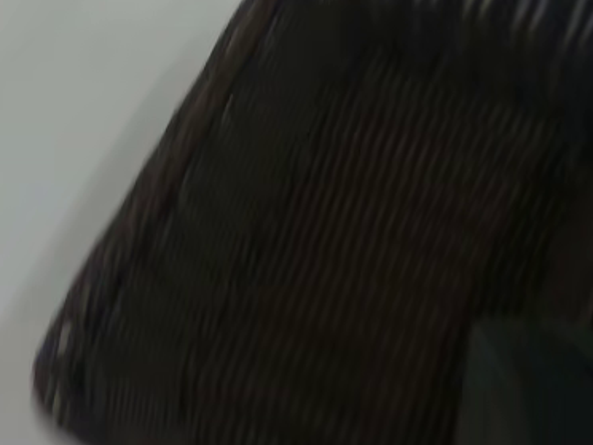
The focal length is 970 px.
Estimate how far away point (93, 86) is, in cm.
66.1
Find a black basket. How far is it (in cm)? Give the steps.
Location: (364, 254)
Endpoints: (178, 108), (520, 313)
Apparent size = sqrt((520 - 178)^2 + (313 - 108)^2) = 399 px
Real size ≈ 21.2 cm
Distance = focal length * real size / apparent size = 970 * 21.2 / 399 = 51.5 cm
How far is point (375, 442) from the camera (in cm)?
50.1
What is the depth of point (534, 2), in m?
0.526
